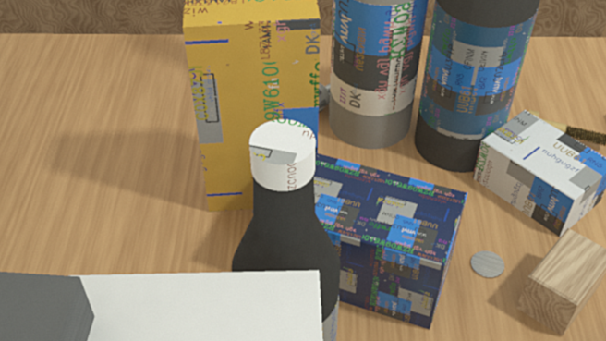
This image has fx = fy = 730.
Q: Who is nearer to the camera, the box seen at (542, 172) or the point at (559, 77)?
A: box seen at (542, 172)
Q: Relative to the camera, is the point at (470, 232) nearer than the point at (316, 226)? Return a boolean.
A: False
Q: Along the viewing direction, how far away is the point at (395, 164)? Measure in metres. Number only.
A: 0.648
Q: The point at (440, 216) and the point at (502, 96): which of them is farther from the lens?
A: point at (502, 96)
